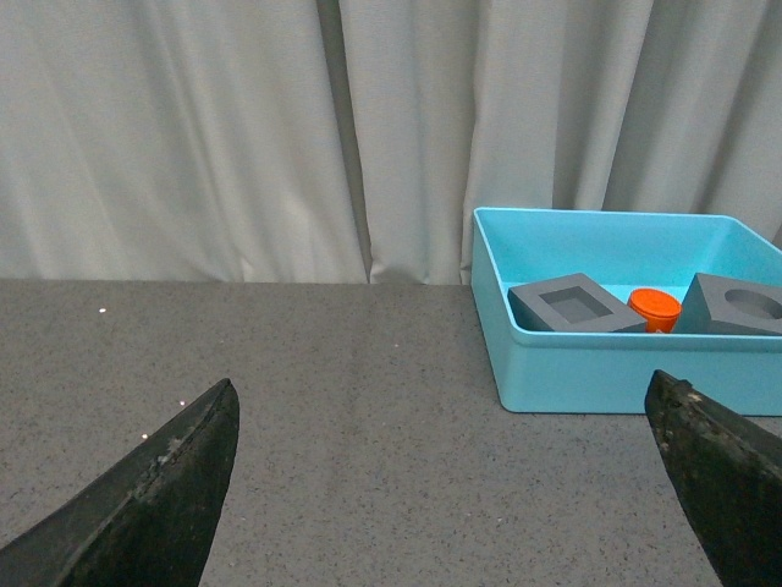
**Question:** How far ahead of the fingertips, in the direction they point, is the box seen at [587, 368]?
**Answer:** 246 millimetres

**Question:** left or right for the box seen at [587, 368]
**Answer:** Right

